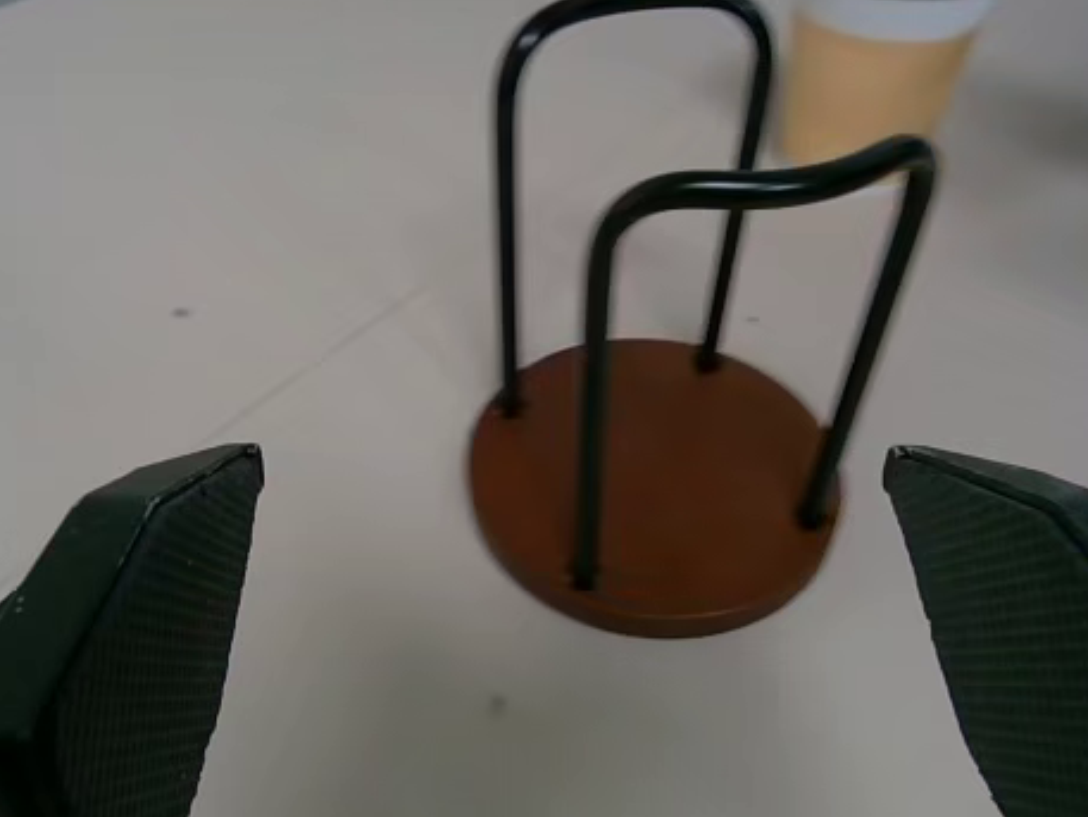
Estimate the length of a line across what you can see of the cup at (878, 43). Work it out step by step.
Real span ~ 6.0 cm
Edge pixels: (794, 37), (967, 50)
Apparent span = sqrt((967 - 794)**2 + (50 - 37)**2) = 173 px
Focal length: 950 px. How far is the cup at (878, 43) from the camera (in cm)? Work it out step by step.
Depth = focal length * real span / apparent span = 950 * 6.0 / 173 = 32.9 cm
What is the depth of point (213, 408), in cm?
30.6
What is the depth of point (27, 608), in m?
0.065
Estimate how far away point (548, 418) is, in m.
0.283
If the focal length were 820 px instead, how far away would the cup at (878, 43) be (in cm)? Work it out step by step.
Depth = focal length * real span / apparent span = 820 * 6.0 / 173 = 28.4 cm
